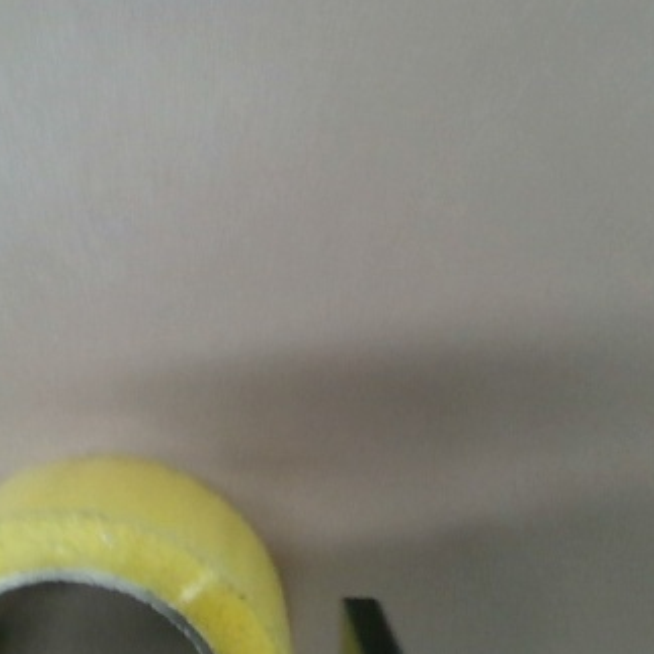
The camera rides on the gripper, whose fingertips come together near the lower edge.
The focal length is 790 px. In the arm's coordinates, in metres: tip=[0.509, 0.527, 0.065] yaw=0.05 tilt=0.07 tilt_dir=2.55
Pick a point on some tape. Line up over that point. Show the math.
Tape: pixel (130, 527)
Spot straight below the gripper: (161, 628)
Offset right in the image ≈ -0.006 m
Offset up in the image ≈ 0.023 m
Image right, in the arm's axes = (cos(yaw), sin(yaw)) = (cos(0.05), sin(0.05)) = (0.999, 0.050)
Image up, in the arm's axes = (-sin(yaw), cos(yaw)) = (-0.050, 0.999)
Move = offset right * image right + offset up * image up = -0.006 * (0.999, 0.050) + 0.023 * (-0.050, 0.999) = (-0.007, 0.023) m
New position = tip + move = (0.509, 0.527) + (-0.007, 0.023) = (0.502, 0.550) m
Length of the move = sqrt((-0.007)^2 + 0.023^2) = 0.024 m
Lined up already (within 0.02 m)? 0.024 >= 0.02, so no
